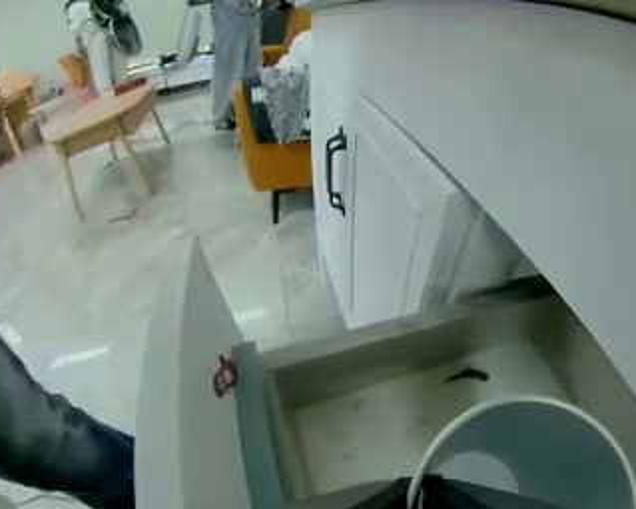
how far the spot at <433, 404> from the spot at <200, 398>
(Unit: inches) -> ~6.5 inches.
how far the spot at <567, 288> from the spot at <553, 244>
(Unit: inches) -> ~0.7 inches.
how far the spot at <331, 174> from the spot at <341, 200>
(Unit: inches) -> ~1.8 inches.
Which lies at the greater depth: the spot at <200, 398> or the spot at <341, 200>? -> The spot at <341, 200>.
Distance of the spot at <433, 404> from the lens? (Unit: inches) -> ~7.5 inches.
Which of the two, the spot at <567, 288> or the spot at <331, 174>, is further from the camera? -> The spot at <331, 174>.
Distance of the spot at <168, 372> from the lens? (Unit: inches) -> ~3.8 inches.
